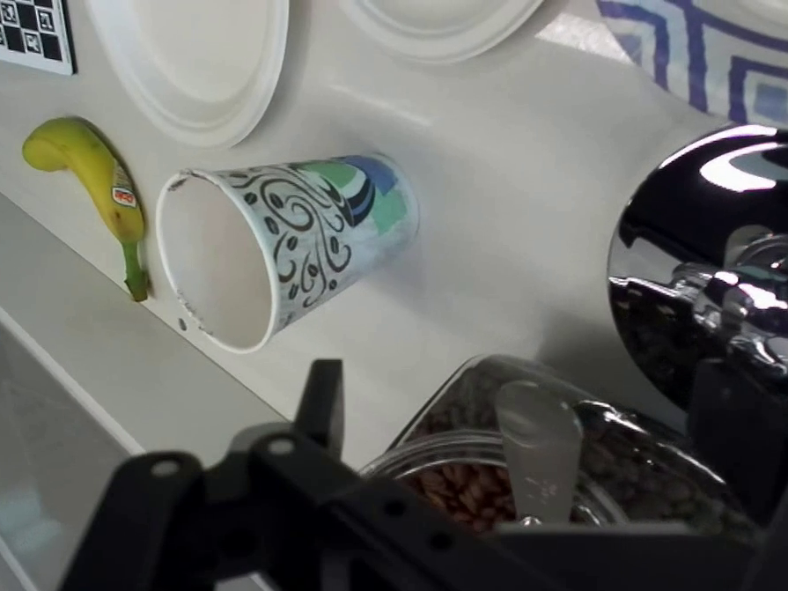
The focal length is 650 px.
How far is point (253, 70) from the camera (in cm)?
39.3
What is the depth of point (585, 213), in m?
0.286
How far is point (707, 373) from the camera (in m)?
0.152
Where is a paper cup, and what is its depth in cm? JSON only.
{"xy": [276, 232], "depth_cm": 27.1}
